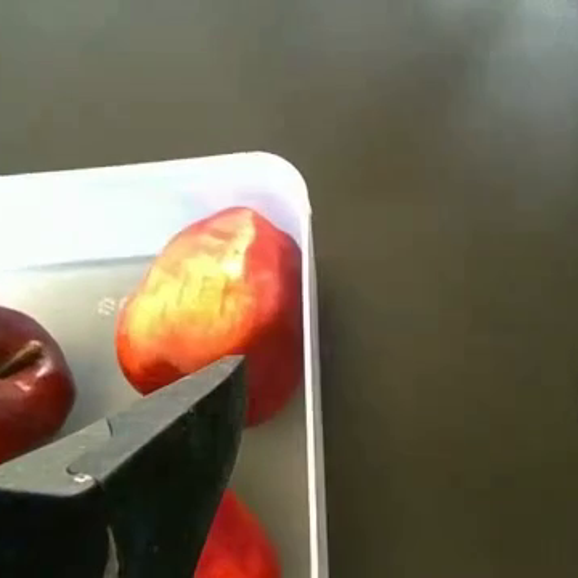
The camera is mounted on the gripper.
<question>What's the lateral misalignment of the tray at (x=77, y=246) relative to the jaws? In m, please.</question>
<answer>0.131 left</answer>
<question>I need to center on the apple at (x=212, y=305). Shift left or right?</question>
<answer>left</answer>
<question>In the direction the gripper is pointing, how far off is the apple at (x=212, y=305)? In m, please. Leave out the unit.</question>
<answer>0.053</answer>
